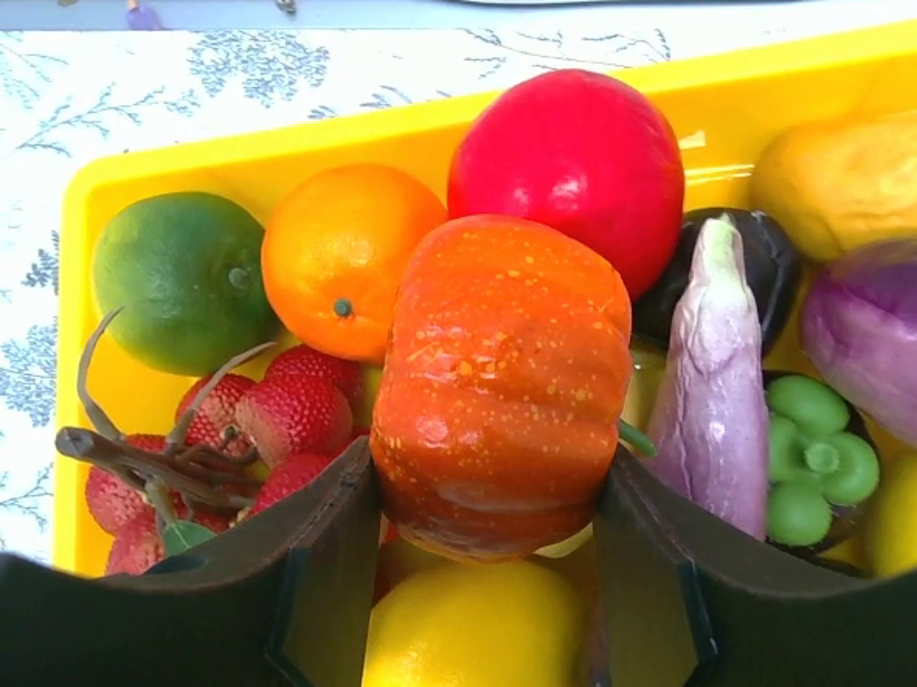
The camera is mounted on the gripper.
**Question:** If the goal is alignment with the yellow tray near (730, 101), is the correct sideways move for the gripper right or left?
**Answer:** right

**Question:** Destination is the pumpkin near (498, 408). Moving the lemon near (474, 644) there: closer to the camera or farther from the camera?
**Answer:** closer

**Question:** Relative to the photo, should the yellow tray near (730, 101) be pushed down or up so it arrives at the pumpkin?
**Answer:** down

